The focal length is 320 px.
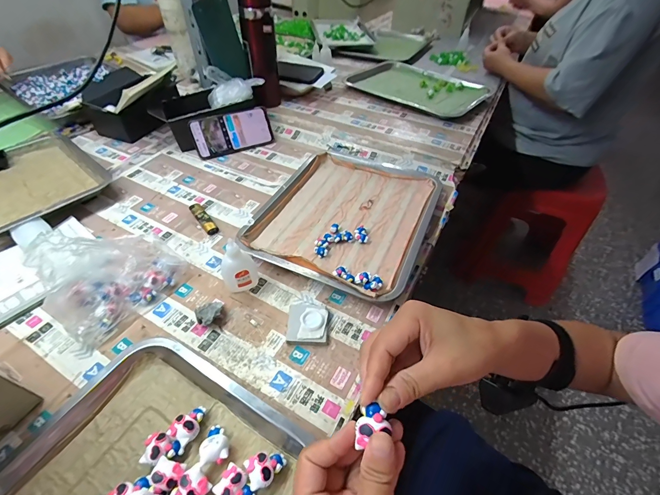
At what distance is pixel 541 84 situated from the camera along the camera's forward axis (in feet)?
2.272

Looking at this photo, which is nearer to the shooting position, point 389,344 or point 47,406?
point 389,344

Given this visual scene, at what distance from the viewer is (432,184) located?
57.6 cm

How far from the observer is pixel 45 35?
4.907 ft

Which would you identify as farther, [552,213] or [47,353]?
[552,213]

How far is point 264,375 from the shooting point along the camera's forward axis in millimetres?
361

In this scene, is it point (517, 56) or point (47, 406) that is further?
point (517, 56)

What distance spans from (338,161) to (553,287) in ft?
3.335

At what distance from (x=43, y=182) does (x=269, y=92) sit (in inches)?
18.88

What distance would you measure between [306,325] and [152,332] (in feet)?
0.628

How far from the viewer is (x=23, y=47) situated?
151.2 cm

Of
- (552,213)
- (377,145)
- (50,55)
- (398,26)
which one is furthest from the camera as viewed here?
(50,55)

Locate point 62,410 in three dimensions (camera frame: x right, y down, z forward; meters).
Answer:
(-0.280, 0.170, 0.333)

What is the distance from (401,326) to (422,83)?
77.4cm

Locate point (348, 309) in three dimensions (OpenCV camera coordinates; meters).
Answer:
(0.025, 0.082, 0.426)

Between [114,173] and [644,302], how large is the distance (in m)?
1.705

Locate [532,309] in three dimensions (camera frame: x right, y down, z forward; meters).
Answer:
(0.741, 0.228, 1.163)

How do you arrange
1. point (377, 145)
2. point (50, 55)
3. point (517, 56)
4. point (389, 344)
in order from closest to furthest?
point (389, 344), point (377, 145), point (517, 56), point (50, 55)

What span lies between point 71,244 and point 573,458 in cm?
125.3

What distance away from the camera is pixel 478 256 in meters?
1.228

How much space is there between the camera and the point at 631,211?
1.409m

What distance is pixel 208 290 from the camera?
0.442 meters

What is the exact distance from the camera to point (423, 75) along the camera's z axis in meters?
0.841
